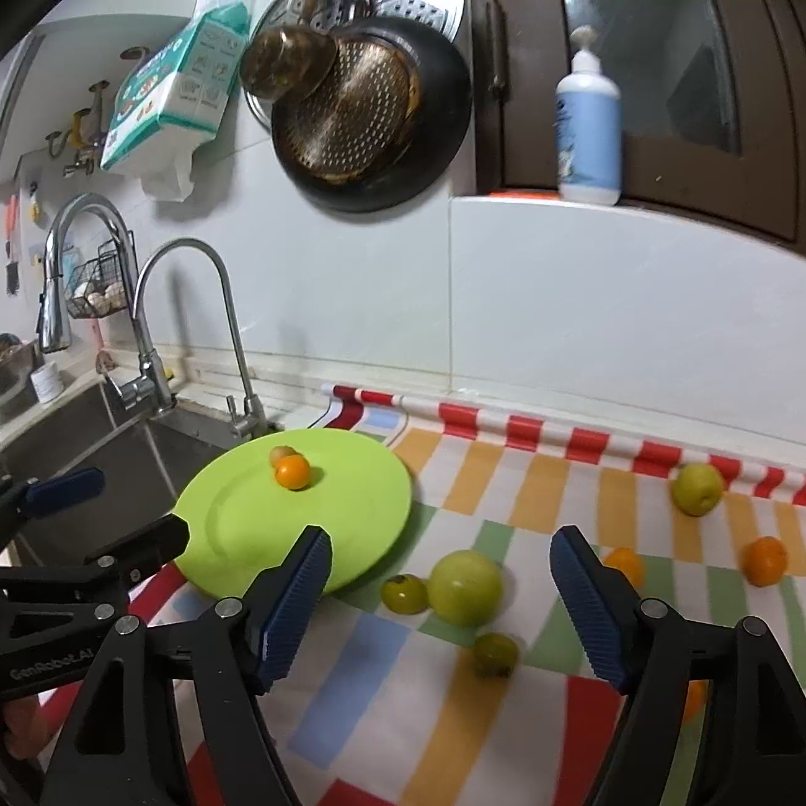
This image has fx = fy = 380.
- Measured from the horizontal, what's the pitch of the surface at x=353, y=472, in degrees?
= 18
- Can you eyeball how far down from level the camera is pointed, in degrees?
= 28
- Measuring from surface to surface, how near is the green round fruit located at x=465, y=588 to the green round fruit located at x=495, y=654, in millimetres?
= 13
